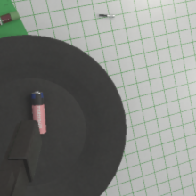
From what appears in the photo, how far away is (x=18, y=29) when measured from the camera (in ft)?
1.097

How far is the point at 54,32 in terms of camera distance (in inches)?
13.61

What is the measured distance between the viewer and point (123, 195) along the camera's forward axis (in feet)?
1.283

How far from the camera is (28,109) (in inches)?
13.52

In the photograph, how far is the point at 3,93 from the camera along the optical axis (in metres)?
0.335

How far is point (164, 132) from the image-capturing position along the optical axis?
1.296 ft
